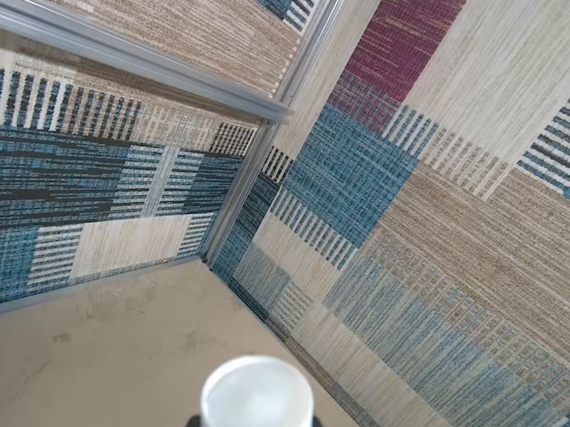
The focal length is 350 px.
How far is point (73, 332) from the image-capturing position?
490mm

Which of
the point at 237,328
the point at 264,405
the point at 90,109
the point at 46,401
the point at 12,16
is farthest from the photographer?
the point at 237,328

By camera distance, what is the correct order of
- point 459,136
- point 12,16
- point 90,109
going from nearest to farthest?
point 12,16, point 90,109, point 459,136

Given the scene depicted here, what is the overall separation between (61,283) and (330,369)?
56.1cm

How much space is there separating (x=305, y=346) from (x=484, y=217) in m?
0.434

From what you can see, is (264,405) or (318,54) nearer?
(264,405)

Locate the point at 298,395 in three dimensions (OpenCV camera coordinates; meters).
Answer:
(0.002, 0.035, 0.070)

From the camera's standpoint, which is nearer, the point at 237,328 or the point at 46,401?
the point at 46,401

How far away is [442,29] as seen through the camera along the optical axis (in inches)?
24.44

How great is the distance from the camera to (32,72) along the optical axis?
0.378 metres

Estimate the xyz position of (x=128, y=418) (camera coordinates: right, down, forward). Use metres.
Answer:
(-0.210, 0.257, 0.432)

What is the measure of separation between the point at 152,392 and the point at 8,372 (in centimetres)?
18.4

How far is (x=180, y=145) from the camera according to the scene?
0.622 meters

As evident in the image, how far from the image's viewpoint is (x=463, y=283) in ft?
2.054

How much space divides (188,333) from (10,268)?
0.296m

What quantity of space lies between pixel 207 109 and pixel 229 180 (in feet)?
0.666

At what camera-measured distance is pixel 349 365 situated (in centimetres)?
73.6

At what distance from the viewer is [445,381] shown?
0.649m

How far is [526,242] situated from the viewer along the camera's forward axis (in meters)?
0.582

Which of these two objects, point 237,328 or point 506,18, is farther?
point 237,328

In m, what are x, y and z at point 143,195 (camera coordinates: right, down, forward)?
(-0.260, -0.030, 0.616)

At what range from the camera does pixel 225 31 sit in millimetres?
553

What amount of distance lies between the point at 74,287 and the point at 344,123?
22.49 inches
